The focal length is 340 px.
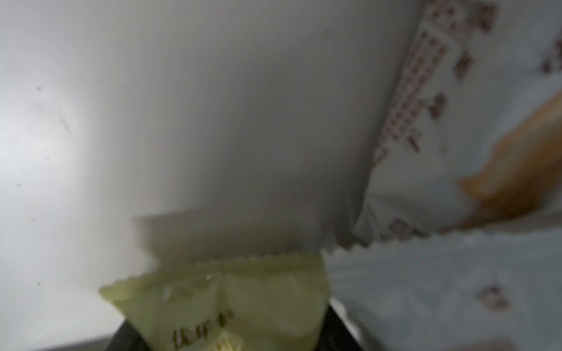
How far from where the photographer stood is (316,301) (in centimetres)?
8.0

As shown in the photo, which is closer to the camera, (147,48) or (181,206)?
(147,48)

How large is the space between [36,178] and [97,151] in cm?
1.4

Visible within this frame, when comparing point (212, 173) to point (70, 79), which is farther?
point (212, 173)

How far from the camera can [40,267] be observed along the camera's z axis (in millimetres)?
80

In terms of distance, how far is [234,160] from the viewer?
0.249 feet

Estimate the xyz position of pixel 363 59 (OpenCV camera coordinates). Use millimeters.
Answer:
(16, -22, 69)

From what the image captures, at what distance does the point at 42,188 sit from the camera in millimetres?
68

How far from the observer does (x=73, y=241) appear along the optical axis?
0.256 ft

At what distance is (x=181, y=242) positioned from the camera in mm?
86

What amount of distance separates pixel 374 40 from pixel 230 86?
1.17 inches

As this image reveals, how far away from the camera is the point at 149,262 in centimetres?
8.7

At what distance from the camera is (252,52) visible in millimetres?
63

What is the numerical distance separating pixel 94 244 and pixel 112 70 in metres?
0.04

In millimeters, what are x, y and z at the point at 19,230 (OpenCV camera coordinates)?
(-59, 12, 73)

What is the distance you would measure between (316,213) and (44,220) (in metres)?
0.06
